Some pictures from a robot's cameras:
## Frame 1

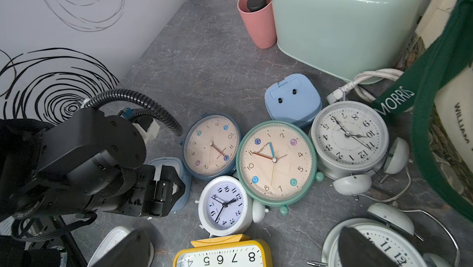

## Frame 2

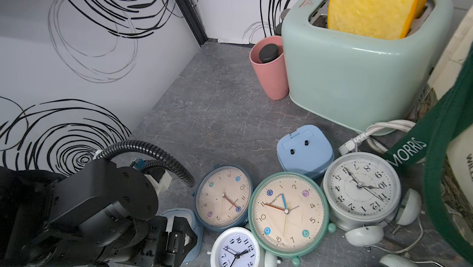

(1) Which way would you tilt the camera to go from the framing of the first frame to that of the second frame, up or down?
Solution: up
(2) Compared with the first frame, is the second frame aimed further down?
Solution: no
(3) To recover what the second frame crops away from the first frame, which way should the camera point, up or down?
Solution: down
